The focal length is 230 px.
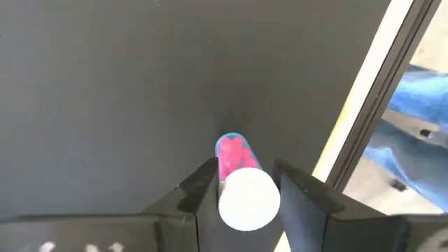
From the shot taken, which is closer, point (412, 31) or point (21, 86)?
point (21, 86)

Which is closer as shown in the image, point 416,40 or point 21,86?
point 21,86

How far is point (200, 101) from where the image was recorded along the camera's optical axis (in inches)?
5.84

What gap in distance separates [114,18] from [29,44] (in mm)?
48

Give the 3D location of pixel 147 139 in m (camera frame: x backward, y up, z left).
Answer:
(-0.151, -0.007, 0.052)

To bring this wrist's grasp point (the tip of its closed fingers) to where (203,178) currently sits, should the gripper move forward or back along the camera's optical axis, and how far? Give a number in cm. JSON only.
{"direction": "back", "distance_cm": 2.8}

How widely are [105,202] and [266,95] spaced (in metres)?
0.137

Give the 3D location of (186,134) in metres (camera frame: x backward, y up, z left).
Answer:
(-0.154, -0.004, 0.027)

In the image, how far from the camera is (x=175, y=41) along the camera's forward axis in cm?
13.5

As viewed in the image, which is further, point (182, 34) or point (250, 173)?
point (182, 34)

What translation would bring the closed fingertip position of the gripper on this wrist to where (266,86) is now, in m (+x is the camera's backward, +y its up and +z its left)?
(-0.043, 0.047, -0.017)

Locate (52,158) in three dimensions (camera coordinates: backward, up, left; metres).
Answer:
(-0.145, -0.020, 0.112)

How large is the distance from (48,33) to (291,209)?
15.2 cm

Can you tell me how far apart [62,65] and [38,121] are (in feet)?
0.128

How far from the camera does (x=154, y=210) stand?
0.198 ft

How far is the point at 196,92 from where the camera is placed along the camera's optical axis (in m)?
0.146

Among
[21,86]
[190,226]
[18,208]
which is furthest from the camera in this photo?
[18,208]

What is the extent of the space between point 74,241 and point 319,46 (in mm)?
160

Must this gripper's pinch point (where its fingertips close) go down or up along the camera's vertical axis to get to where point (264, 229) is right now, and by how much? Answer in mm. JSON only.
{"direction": "down", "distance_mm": 66}

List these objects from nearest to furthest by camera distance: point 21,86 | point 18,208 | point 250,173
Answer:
point 250,173 < point 21,86 < point 18,208

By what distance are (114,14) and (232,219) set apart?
12.4 centimetres

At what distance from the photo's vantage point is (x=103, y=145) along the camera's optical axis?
0.484ft

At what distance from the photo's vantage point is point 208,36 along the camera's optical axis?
0.449 feet

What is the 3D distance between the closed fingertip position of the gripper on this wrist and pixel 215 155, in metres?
0.056

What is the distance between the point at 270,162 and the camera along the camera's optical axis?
0.172 metres

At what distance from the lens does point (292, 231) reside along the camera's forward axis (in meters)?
0.083

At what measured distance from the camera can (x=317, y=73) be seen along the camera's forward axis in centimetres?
15.5
